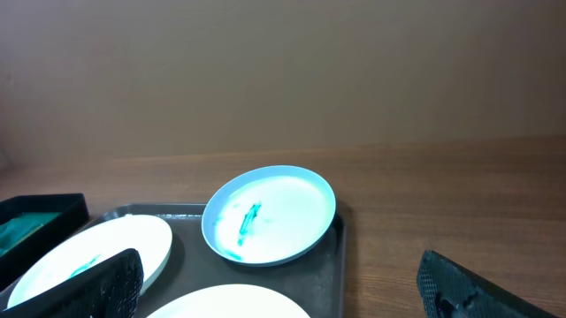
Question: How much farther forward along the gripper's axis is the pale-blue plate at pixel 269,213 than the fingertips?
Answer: 26.7 cm

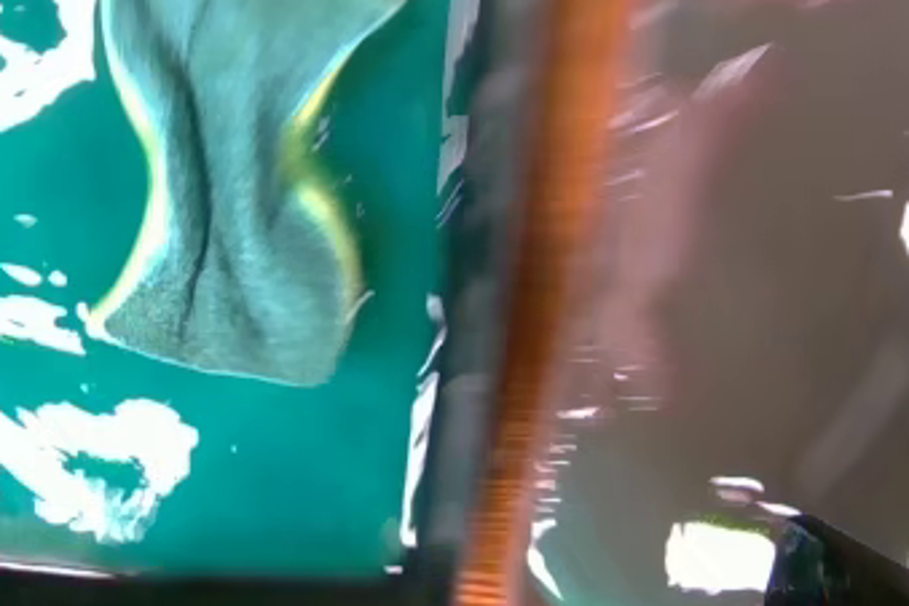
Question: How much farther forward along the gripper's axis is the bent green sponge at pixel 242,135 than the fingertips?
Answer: 13.6 cm

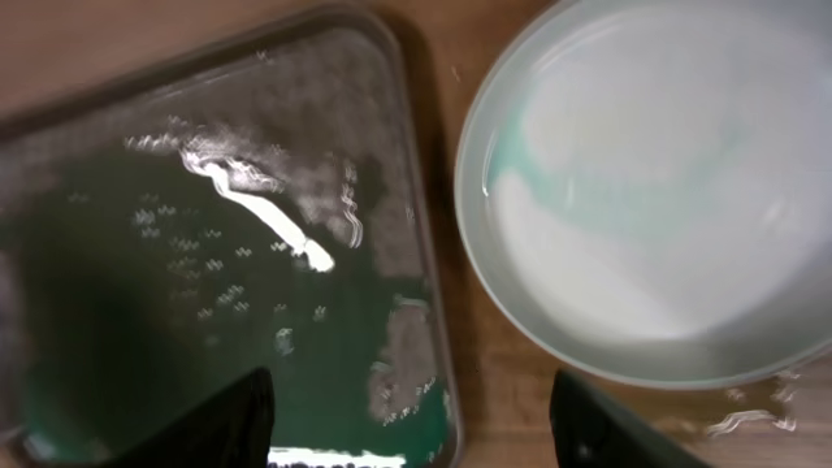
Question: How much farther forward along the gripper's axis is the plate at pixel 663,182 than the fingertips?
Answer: 12.6 cm

